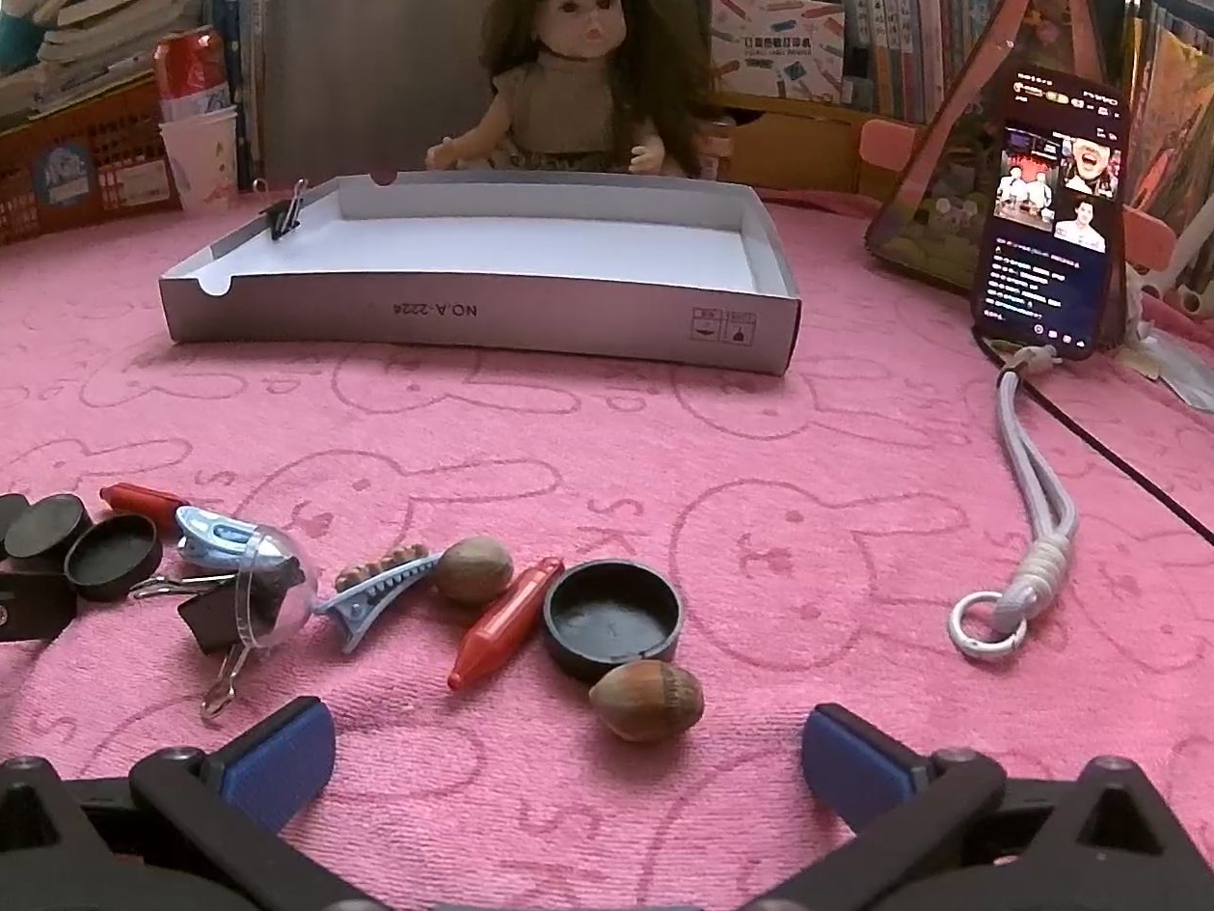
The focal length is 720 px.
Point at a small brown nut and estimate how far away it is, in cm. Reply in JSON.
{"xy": [648, 702], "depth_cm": 14.7}
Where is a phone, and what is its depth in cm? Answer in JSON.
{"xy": [1049, 253], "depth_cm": 31.1}
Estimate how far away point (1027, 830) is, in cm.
7.3
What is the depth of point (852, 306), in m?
0.364
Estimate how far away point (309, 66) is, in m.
0.537
